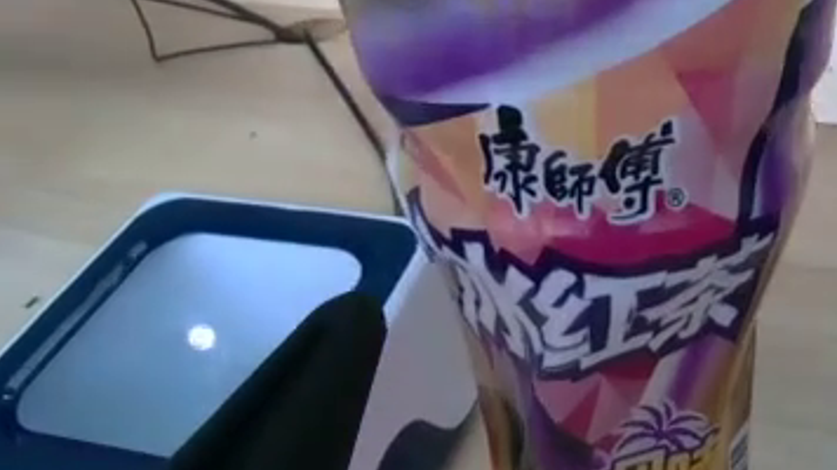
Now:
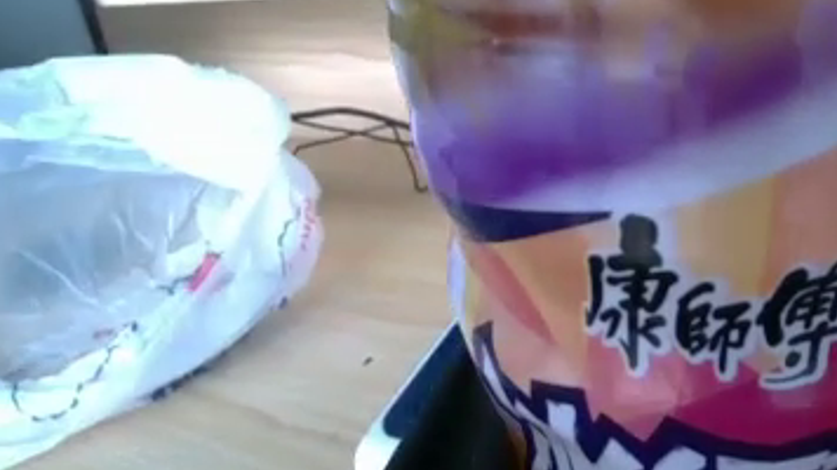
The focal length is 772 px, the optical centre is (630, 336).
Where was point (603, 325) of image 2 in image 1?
moved
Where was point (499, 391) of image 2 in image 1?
on the gripper
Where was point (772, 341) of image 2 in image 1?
moved
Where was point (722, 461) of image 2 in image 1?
moved
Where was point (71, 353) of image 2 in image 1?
out of view
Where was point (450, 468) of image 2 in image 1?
on the gripper
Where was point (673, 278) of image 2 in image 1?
moved
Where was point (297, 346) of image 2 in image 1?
out of view
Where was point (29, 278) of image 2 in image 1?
out of view
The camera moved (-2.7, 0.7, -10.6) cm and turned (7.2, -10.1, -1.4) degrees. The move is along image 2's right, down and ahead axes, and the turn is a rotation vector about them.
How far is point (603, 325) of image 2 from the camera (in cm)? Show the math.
Match in image 1: it moved, so can't triangulate
Depth ≈ 7.0 cm
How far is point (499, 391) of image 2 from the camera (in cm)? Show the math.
Match in image 1: it moves with the camera, so can't triangulate
Depth ≈ 8.7 cm
